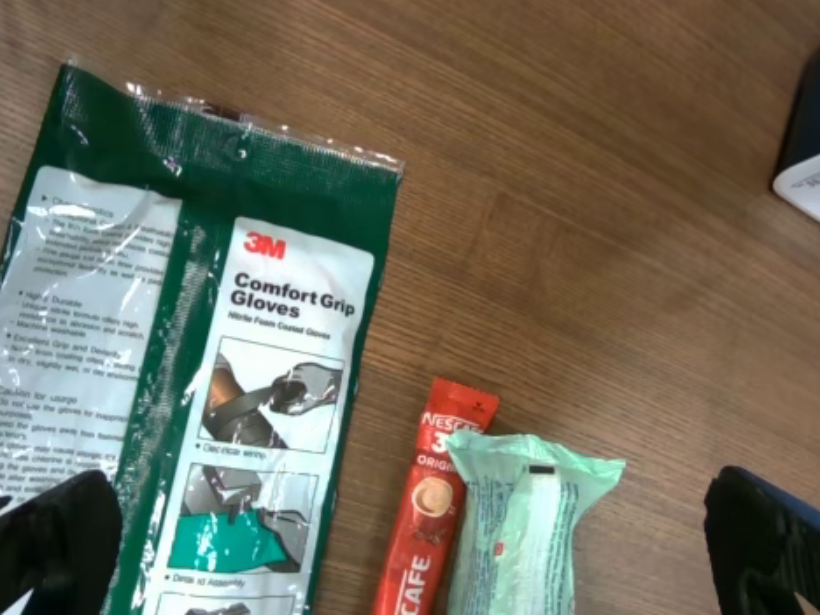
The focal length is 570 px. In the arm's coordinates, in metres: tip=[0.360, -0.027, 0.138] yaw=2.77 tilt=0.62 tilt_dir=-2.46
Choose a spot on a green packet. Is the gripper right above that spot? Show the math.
Green packet: pixel (191, 267)
Where the gripper would land: (297, 411)
Error right in the picture ≈ -0.042 m
Error up in the picture ≈ 0.055 m
Picture right, in the arm's axes = (cos(yaw), sin(yaw)) = (cos(2.77), sin(2.77)) = (-0.932, 0.363)
Picture up, in the arm's axes = (-sin(yaw), cos(yaw)) = (-0.363, -0.932)
Move = error right · picture right + error up · picture up = -0.042 · (-0.932, 0.363) + 0.055 · (-0.363, -0.932) = (0.019, -0.067) m
Target = tip + move = (0.360, -0.027) + (0.019, -0.067) = (0.379, -0.094) m
Length of the move = √(0.019² + (-0.067)²) = 0.070 m
Lined up (within 0.02 m)? 0.070 ≥ 0.02, so no
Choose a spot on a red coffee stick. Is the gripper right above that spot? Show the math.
Red coffee stick: pixel (459, 407)
Where the gripper would land: (297, 411)
Error right in the picture ≈ 0.071 m
Error up in the picture ≈ 0.000 m
Picture right, in the arm's axes = (cos(yaw), sin(yaw)) = (cos(2.77), sin(2.77)) = (-0.932, 0.363)
Picture up, in the arm's axes = (-sin(yaw), cos(yaw)) = (-0.363, -0.932)
Move = error right · picture right + error up · picture up = 0.071 · (-0.932, 0.363) + 0.000 · (-0.363, -0.932) = (-0.066, 0.026) m
Target = tip + move = (0.360, -0.027) + (-0.066, 0.026) = (0.294, -0.001) m
Length of the move = √((-0.066)² + 0.026²) = 0.071 m
Lined up (within 0.02 m)? 0.071 ≥ 0.02, so no
